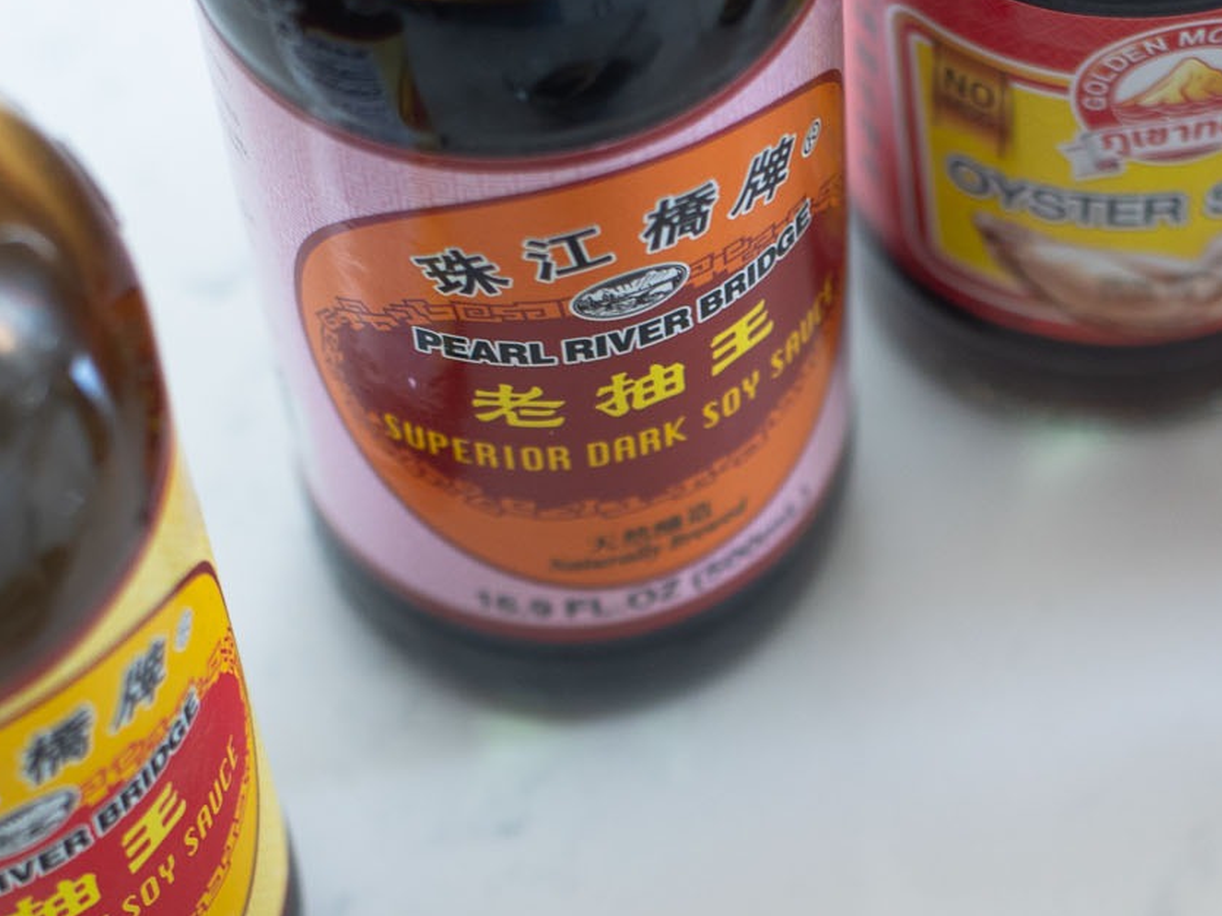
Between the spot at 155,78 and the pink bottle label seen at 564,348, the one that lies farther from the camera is the spot at 155,78.
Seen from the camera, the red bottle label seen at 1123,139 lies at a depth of 0.52 meters.
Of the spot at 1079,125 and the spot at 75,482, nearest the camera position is the spot at 75,482.
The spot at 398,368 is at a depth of 0.49 meters.
